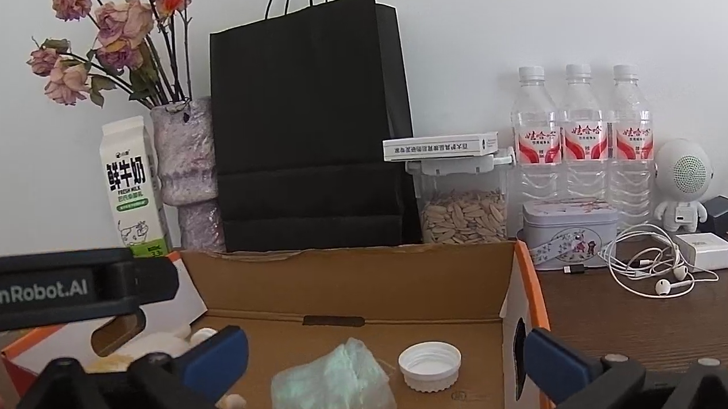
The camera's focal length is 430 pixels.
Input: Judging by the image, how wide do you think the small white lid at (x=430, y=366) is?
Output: It measures about 3.9 cm.
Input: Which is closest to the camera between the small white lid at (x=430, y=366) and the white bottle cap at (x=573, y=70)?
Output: The small white lid is closest.
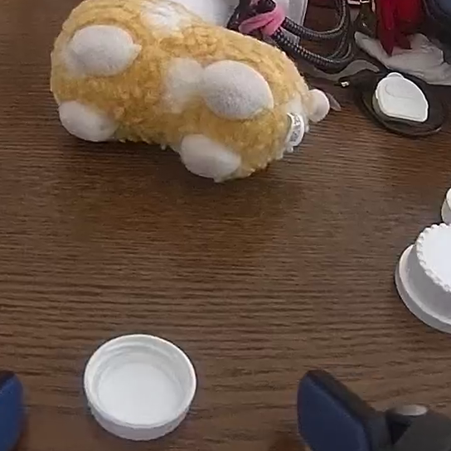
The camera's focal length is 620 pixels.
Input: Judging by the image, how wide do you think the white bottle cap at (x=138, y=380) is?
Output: It measures about 3.0 cm.
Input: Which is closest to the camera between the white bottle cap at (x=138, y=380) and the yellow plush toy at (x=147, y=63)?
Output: The white bottle cap is closest.
